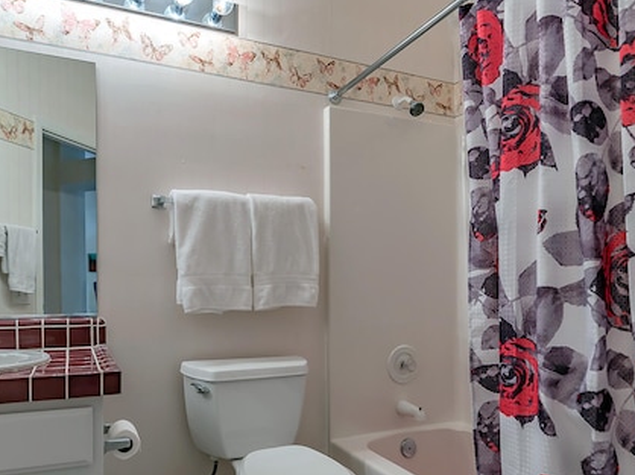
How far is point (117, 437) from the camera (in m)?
1.159
